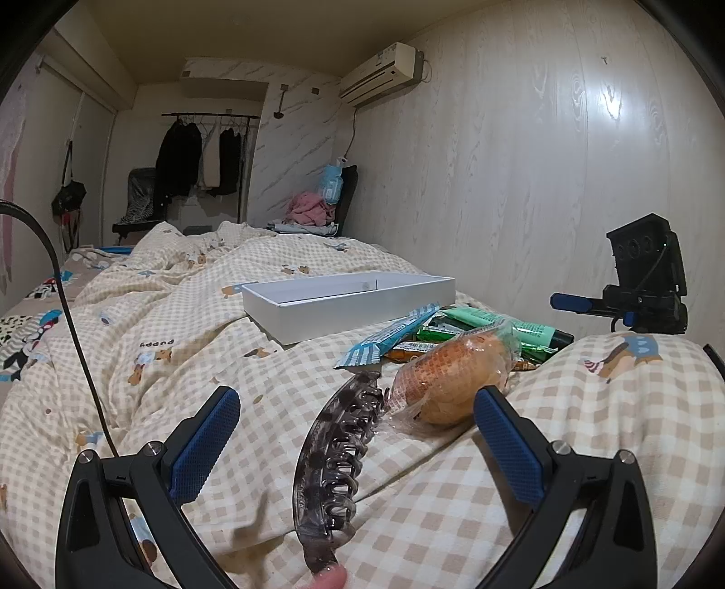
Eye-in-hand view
Locate a white box with one point.

(349, 301)

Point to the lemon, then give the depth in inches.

No lemon in this image.

Find the difference in distance from the camera, the spot at (567, 204) versus the wrapped bun at (449, 381). (in inches) A rough figure will do. Number only.

19

Give the pixel coordinates of a checked quilt.

(190, 326)

